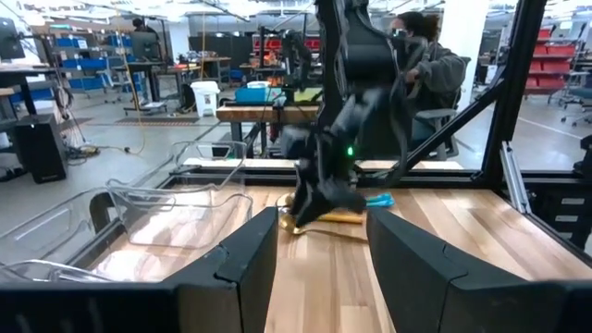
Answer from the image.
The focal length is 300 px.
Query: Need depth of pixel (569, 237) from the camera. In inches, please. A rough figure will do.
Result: Roughly 27 in.
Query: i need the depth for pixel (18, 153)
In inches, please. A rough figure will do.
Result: Roughly 106 in.
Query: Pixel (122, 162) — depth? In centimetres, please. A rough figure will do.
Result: Roughly 325 cm.
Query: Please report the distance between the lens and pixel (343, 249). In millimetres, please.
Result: Roughly 474 mm.
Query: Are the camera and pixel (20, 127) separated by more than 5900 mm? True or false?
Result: False.
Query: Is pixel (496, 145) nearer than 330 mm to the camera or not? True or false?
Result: False.
